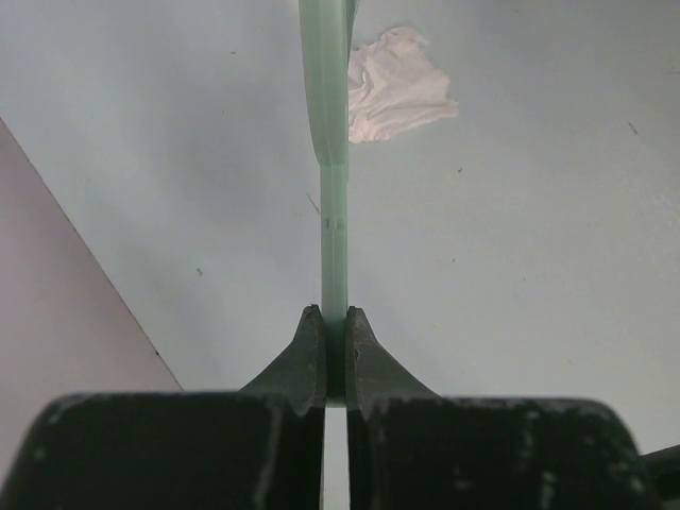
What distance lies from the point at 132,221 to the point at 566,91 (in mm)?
396

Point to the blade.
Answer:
(334, 159)

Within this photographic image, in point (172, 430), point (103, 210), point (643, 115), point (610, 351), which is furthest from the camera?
point (103, 210)

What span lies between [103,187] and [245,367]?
9.03 inches

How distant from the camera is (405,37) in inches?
12.02

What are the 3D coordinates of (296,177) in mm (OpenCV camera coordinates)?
(-40, -69, 355)

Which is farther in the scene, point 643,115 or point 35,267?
point 35,267

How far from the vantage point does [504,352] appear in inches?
13.58

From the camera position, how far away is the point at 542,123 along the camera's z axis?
0.296 metres

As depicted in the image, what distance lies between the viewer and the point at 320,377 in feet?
0.284

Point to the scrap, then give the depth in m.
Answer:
[398, 85], 0.315 m

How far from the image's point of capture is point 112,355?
0.454 metres

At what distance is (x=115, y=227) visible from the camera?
1.377ft

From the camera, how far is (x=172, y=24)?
0.350 metres

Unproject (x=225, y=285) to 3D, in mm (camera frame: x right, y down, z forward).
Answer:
(-114, 26, 401)

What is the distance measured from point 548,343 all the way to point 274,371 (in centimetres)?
30.8

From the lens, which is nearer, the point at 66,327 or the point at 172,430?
the point at 172,430

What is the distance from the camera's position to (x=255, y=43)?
1.101 feet

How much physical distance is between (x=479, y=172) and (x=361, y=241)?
4.29 inches
